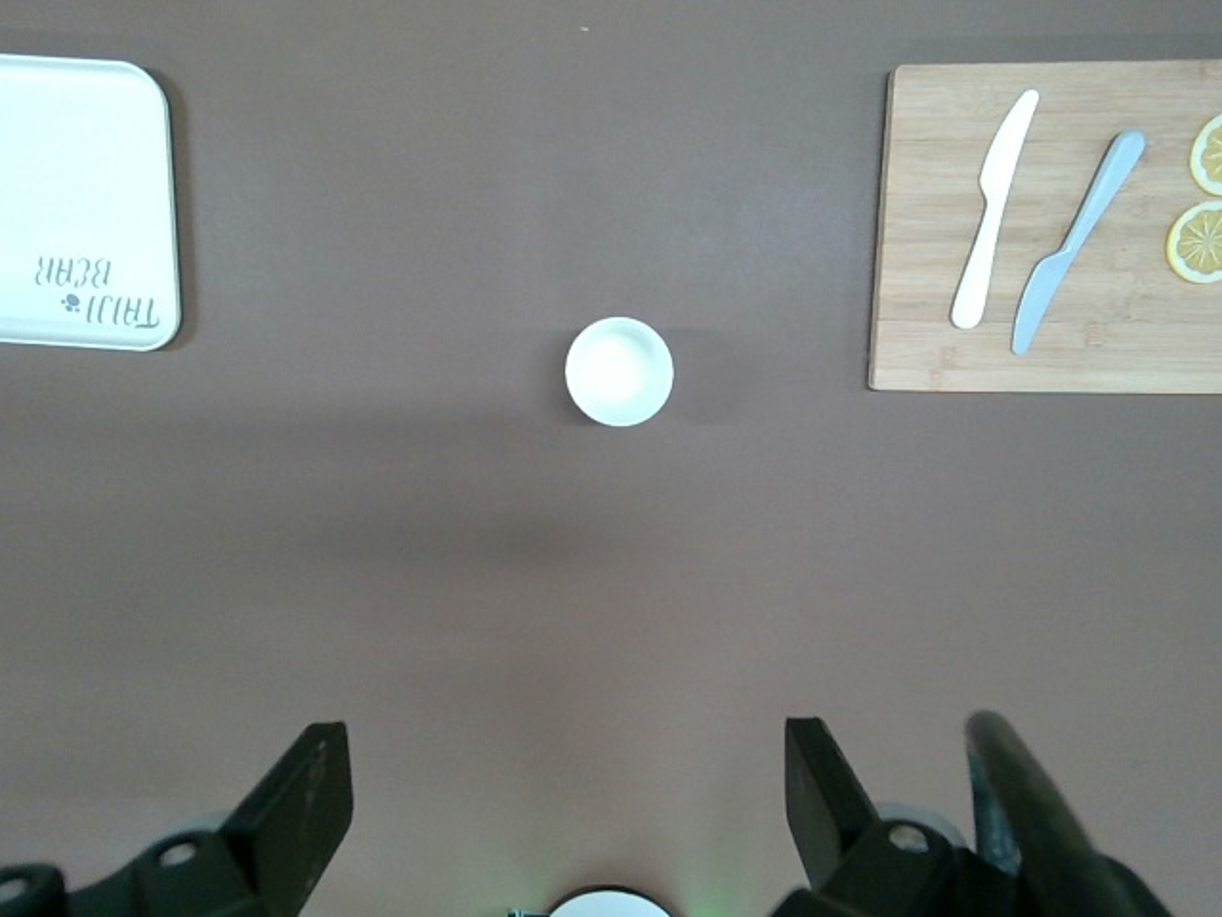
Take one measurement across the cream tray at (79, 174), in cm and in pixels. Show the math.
Physical size ≈ 22.1 cm
Opposite edges: (91, 60), (91, 346)
Size in pixels = 346 − 60 = 286 px
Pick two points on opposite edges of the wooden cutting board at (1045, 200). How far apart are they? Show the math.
Physical size ≈ 23.9 cm
Opposite edges: (1045, 63), (1045, 390)
Size in pixels = 390 − 63 = 327 px
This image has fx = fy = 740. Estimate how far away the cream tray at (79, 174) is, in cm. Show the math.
Distance from the camera = focal length × physical size ÷ size in pixels = 740 × 22.1 ÷ 286 = 57.2 cm
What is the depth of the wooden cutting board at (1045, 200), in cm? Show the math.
Distance from the camera = focal length × physical size ÷ size in pixels = 740 × 23.9 ÷ 327 = 54.1 cm
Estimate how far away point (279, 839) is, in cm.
11.8
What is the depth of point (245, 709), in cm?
68.0
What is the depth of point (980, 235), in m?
0.555
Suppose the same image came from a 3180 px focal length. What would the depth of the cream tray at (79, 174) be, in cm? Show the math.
Distance from the camera = focal length × physical size ÷ size in pixels = 3180 × 22.1 ÷ 286 = 245.7 cm
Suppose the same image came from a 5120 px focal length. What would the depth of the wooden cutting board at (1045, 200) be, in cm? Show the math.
Distance from the camera = focal length × physical size ÷ size in pixels = 5120 × 23.9 ÷ 327 = 374.2 cm
